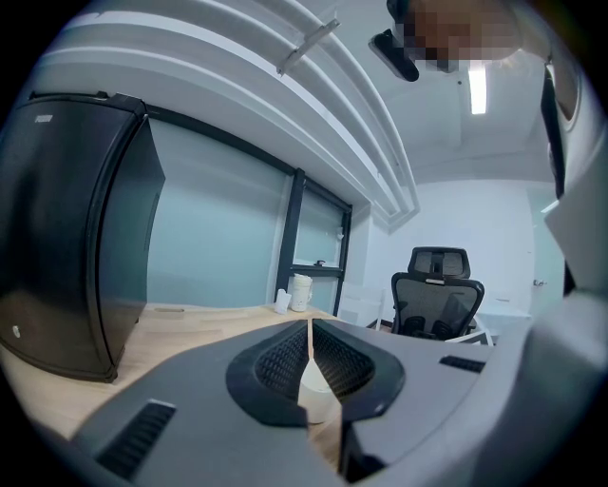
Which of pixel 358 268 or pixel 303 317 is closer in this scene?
pixel 303 317

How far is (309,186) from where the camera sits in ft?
4.25

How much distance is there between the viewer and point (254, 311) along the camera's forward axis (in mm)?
602

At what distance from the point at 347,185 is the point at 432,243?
5.471 ft

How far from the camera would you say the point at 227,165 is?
861mm

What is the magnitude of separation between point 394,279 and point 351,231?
105.6 centimetres

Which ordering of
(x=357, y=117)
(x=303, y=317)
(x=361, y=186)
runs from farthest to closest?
(x=361, y=186) > (x=357, y=117) > (x=303, y=317)

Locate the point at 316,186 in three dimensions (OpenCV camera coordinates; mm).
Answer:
(104, -571, 1359)

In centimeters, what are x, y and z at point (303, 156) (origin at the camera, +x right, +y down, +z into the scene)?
(-2.2, -68.4, 100.9)

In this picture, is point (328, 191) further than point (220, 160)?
Yes

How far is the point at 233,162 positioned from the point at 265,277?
2.993ft

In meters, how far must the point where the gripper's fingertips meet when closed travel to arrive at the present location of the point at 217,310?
0.60

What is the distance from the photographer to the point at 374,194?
5.868ft

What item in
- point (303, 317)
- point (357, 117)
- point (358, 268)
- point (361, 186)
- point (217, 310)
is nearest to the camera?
point (217, 310)

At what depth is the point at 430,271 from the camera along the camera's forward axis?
0.58 meters

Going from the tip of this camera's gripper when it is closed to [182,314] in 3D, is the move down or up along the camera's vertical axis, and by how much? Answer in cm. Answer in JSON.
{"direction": "down", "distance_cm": 20.5}

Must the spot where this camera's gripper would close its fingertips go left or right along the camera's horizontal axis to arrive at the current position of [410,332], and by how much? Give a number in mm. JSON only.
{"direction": "right", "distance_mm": 627}

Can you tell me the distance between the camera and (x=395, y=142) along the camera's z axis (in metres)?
0.88

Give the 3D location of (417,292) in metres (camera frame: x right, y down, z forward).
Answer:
(0.610, 0.265, 0.649)

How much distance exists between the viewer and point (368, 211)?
1.65m

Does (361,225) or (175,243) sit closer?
(175,243)

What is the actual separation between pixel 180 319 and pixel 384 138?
3.14 m

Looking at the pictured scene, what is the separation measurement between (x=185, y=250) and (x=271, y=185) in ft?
2.59

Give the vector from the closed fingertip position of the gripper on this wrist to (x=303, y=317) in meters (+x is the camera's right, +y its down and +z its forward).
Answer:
(-0.021, 0.291, 0.522)

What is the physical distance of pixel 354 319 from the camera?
4.874 feet

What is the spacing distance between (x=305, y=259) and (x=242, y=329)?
99.9 centimetres

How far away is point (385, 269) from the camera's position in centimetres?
217.5
